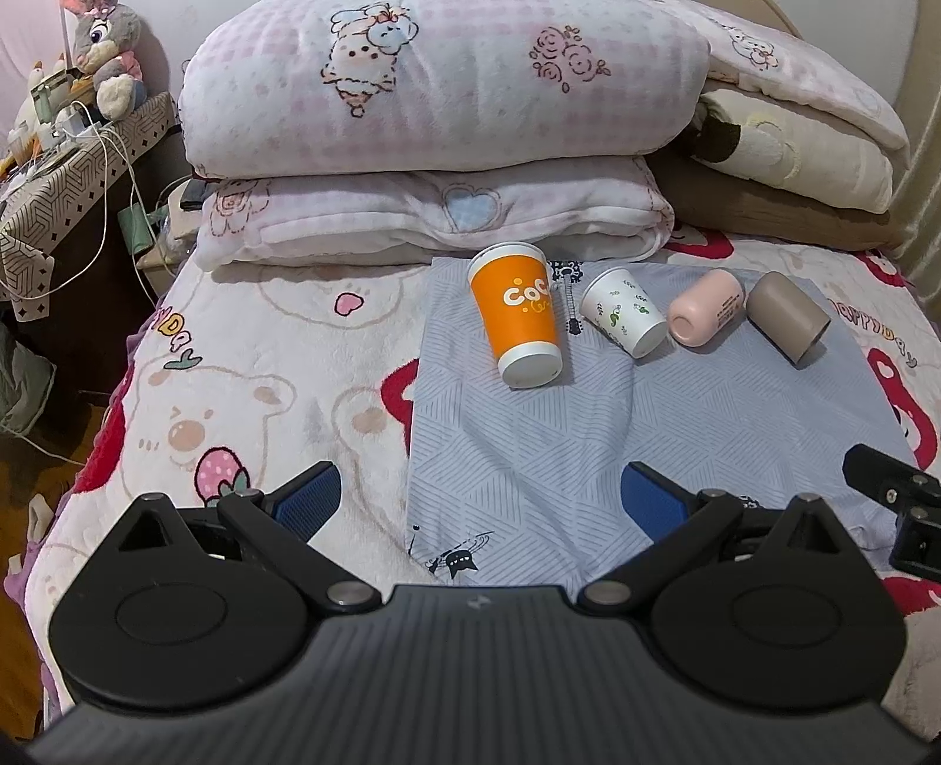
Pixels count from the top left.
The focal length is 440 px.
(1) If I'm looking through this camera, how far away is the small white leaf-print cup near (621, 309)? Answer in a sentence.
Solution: It's 426 mm away.
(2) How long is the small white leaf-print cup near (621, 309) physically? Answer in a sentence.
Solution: I'd say 98 mm.
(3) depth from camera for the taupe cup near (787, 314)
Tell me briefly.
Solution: Around 431 mm.
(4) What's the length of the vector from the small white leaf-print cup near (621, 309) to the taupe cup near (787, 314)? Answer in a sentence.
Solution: That's roughly 228 mm.
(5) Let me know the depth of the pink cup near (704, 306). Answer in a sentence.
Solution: It's roughly 431 mm from the lens.
